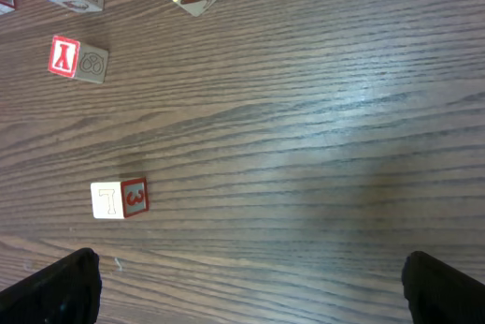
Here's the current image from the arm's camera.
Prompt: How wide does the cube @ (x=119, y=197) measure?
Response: 2.8 centimeters

